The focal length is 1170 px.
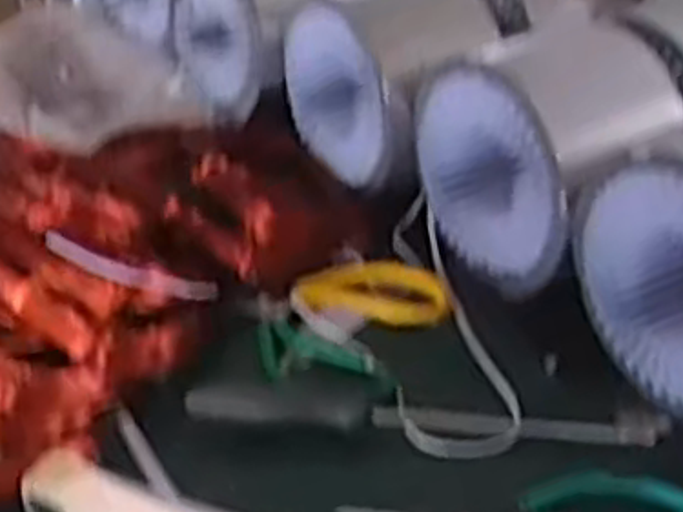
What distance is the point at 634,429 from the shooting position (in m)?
0.659

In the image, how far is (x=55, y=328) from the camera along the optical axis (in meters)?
0.711

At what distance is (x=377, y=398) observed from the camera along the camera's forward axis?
691 mm

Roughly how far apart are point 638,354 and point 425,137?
0.214 m

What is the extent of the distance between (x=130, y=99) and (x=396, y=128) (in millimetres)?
299

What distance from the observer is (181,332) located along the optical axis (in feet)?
2.424

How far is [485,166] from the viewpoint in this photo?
75.0cm

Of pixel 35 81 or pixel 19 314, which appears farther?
pixel 35 81

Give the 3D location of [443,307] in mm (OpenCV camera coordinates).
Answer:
(66, 32, 762)

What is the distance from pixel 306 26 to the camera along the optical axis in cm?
87.3

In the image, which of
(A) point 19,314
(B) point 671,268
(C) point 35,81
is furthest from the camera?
(C) point 35,81

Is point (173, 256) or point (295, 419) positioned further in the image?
point (173, 256)

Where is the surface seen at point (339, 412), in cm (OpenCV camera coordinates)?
(-0.1, 8.8, 67.1)

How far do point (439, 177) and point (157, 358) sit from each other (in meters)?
0.225

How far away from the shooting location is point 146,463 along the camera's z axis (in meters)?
0.663

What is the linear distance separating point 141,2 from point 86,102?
14.0 cm

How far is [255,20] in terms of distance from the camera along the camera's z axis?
0.937 metres

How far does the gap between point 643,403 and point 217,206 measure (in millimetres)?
307

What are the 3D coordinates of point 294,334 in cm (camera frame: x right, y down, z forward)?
(-3.0, 4.9, 74.6)

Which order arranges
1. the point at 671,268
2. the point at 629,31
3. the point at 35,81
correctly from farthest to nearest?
the point at 35,81, the point at 629,31, the point at 671,268

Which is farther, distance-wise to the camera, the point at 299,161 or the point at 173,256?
the point at 299,161

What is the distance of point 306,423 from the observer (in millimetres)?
669

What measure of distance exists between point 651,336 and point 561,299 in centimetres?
12.4
